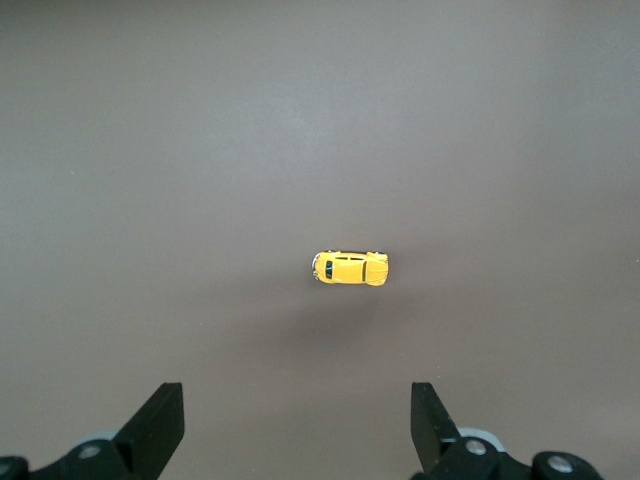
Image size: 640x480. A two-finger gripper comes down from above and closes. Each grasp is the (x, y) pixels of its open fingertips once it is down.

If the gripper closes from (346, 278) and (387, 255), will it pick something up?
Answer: No

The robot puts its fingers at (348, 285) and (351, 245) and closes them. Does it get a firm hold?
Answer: Yes

